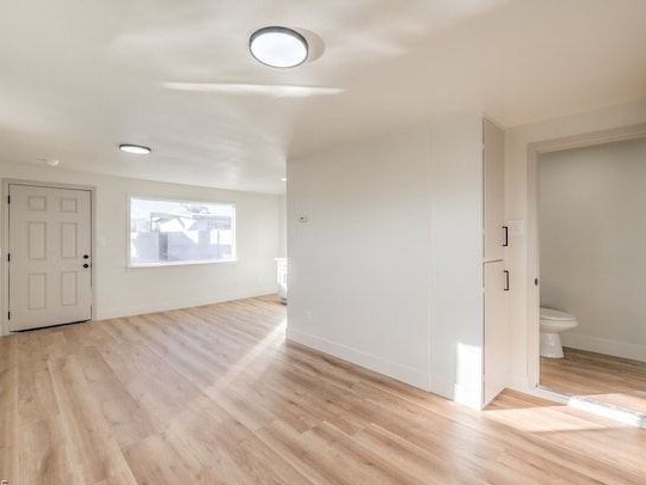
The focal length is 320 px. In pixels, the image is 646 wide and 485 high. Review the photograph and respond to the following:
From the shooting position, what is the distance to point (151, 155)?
12.6 ft

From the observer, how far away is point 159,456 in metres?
1.90

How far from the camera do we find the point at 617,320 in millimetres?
3451

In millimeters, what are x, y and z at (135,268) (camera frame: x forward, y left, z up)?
(5373, 3118, -431)

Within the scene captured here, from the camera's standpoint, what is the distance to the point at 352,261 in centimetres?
335

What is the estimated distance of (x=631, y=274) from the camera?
11.1 ft

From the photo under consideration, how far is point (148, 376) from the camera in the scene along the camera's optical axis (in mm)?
2981

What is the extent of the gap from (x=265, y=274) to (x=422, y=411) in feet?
17.4

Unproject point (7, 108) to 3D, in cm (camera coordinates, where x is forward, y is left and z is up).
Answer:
(245, 238, 101)

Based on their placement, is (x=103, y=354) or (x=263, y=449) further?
(x=103, y=354)

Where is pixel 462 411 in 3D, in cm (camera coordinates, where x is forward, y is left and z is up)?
(243, -106, -128)

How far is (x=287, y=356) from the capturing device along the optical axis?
3.51 metres

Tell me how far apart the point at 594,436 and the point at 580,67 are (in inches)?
90.6

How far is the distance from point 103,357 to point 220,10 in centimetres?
360

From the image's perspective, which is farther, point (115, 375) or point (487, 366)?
point (115, 375)

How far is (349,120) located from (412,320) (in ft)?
5.94

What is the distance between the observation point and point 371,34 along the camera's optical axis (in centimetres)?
152

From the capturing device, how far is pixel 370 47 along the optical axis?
1.63 meters

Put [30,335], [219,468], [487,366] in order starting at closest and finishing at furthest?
[219,468]
[487,366]
[30,335]

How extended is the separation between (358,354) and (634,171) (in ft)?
11.2

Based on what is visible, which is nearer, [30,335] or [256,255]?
[30,335]

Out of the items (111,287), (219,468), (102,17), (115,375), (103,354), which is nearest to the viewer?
(102,17)

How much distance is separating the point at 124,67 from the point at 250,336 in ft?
10.8
